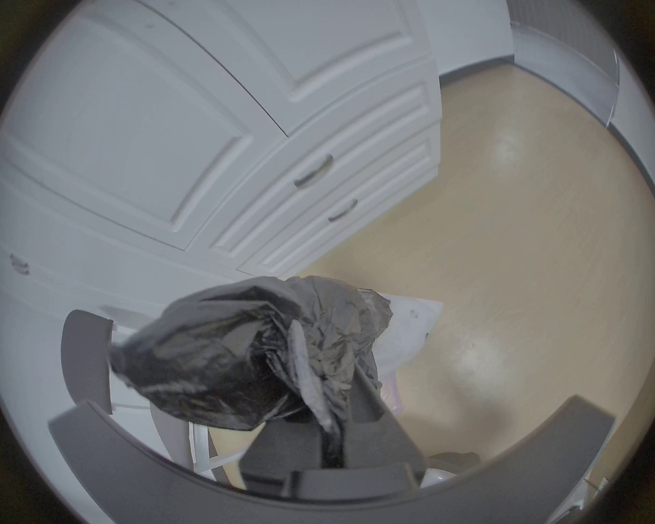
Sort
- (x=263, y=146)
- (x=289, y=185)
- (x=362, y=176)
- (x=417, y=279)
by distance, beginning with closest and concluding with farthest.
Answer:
(x=263, y=146), (x=289, y=185), (x=362, y=176), (x=417, y=279)

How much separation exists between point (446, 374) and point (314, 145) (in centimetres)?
69.2

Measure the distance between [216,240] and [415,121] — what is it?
0.61 meters

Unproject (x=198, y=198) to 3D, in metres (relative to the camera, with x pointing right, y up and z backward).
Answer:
(-0.286, 0.140, -0.322)

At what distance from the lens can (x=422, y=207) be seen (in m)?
0.59

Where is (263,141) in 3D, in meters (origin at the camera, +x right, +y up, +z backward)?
(-0.126, 0.235, -0.293)

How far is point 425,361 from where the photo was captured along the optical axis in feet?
1.47

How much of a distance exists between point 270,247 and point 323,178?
27.2 centimetres

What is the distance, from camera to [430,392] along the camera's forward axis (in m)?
0.41

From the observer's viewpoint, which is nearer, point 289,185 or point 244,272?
point 289,185

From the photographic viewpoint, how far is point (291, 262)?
2.176 feet

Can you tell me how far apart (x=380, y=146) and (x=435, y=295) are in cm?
45.6

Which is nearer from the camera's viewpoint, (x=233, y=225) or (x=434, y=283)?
(x=233, y=225)

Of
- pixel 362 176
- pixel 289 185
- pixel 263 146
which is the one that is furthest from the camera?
pixel 362 176

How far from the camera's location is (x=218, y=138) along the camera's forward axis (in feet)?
0.82

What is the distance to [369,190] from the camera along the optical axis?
0.52 meters

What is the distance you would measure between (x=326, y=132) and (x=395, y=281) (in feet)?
1.56

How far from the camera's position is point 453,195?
0.55 m

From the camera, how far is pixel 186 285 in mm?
511

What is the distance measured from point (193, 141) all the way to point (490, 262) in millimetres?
812

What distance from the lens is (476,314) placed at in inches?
16.47

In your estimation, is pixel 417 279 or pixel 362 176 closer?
pixel 362 176

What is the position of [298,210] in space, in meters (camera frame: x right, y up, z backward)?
(-0.080, 0.142, -0.473)
